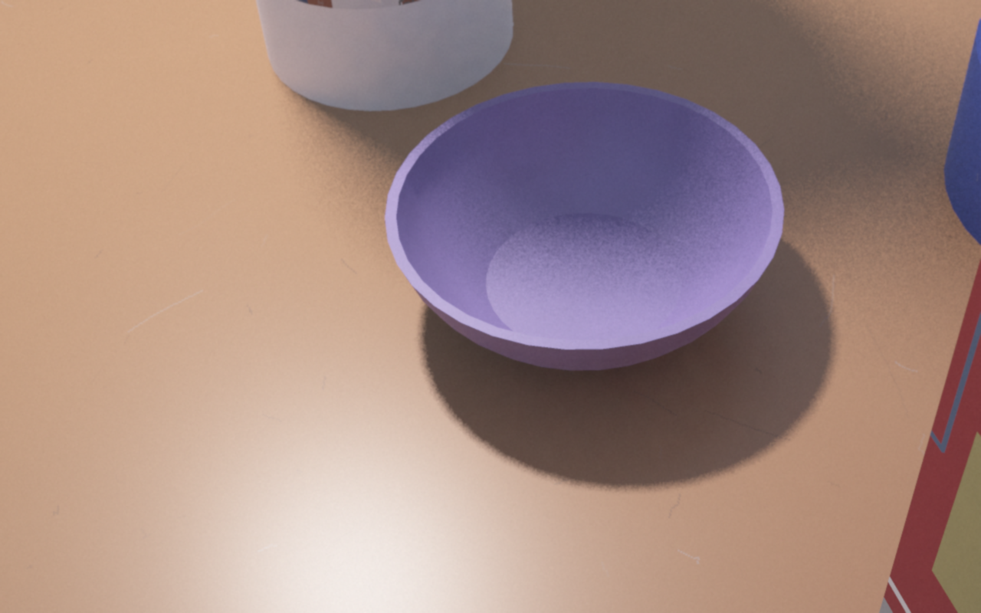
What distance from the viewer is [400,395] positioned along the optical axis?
14.09 inches

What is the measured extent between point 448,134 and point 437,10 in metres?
0.060

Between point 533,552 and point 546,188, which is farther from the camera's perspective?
point 546,188

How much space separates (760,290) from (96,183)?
0.696ft

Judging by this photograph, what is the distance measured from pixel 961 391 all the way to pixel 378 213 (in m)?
0.239

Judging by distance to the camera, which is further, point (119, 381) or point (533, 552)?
point (119, 381)

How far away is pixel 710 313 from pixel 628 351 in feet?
0.074

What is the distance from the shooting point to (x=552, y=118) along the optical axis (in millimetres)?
396

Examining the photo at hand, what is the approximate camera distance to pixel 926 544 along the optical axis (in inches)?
8.79

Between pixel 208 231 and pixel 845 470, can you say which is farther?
pixel 208 231

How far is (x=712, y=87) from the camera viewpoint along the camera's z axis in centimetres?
44.2

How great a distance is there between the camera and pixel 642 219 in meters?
0.393

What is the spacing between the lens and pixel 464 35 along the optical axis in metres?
0.436

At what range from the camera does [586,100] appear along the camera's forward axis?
39.4 centimetres

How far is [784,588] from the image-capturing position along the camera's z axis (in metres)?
0.310

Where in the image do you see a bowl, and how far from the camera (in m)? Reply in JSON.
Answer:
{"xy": [584, 223], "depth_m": 0.394}

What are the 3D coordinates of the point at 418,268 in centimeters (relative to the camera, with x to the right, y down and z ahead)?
(-1.9, -1.0, 35.6)

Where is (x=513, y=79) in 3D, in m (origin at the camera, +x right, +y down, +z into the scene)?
(0.008, -0.077, 0.452)
